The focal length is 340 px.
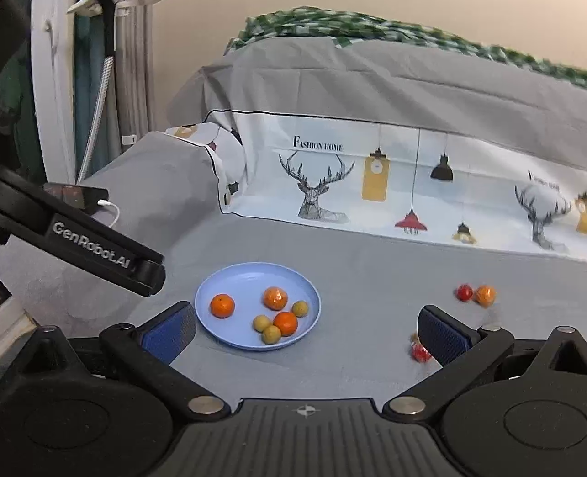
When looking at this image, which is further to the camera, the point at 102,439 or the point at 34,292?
the point at 34,292

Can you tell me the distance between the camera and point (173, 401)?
0.195ft

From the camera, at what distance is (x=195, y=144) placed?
29.09 inches

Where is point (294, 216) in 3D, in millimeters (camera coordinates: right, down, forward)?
(2, -53, 834)

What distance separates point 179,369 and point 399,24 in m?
0.96

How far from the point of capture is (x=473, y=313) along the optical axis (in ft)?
1.77

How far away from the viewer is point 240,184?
0.87 metres

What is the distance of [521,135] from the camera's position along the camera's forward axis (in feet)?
2.29

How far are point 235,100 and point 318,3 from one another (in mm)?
404

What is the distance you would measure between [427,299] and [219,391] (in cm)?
39.0

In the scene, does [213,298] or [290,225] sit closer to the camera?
[213,298]

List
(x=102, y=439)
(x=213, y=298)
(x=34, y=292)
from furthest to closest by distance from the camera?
(x=213, y=298)
(x=34, y=292)
(x=102, y=439)

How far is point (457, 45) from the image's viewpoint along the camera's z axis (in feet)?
2.44

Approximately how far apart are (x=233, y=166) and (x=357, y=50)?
437mm

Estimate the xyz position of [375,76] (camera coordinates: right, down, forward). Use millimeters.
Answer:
(201, -401, 762)

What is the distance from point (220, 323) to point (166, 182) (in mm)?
295

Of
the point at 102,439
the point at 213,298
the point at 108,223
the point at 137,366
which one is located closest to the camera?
the point at 102,439

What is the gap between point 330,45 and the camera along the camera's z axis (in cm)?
78.1

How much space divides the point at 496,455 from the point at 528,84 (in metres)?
0.95

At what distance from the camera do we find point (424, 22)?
0.79 meters

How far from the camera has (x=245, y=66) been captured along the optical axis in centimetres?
83.4

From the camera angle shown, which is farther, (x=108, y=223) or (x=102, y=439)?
(x=108, y=223)

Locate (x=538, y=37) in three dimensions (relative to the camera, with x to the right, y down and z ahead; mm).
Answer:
(723, -593, 688)
